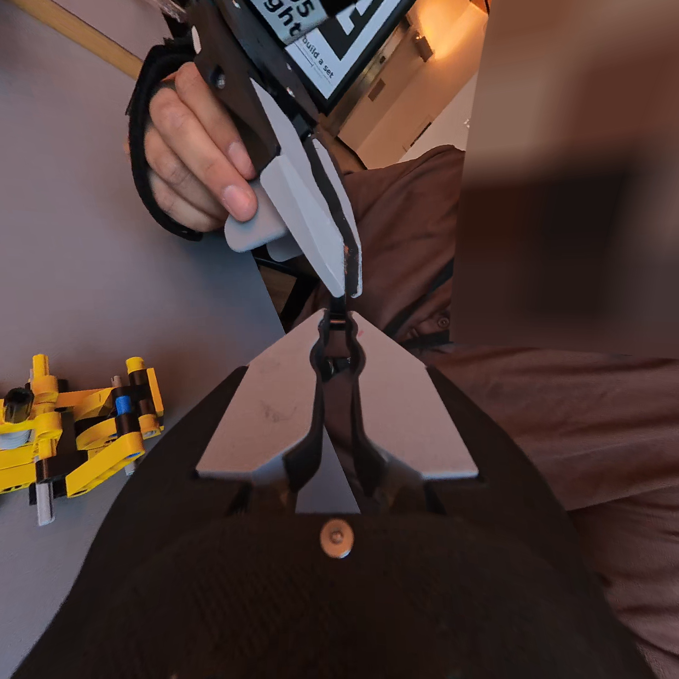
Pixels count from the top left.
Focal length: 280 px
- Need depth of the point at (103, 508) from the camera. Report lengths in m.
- 0.135 m.
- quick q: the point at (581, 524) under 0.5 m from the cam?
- Yes.
